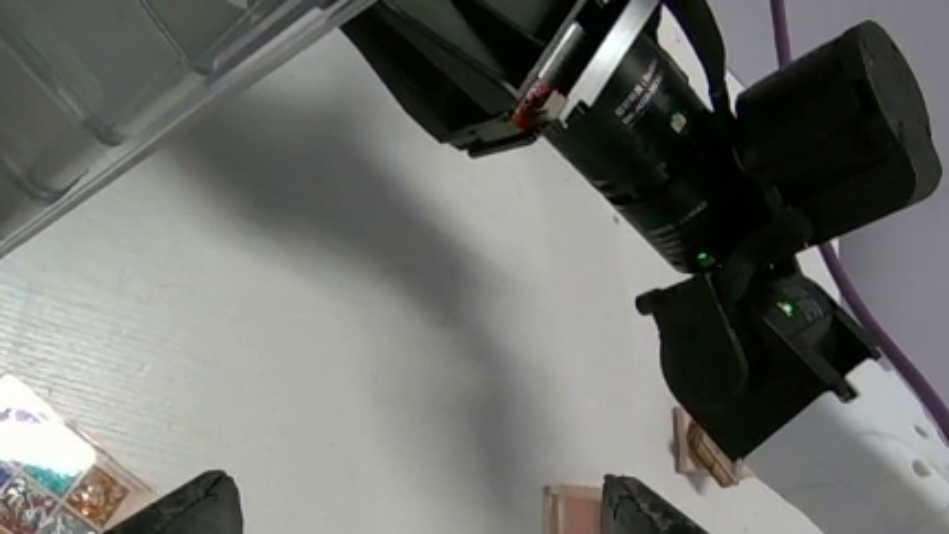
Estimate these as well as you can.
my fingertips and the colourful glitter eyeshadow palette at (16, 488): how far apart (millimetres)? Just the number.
217
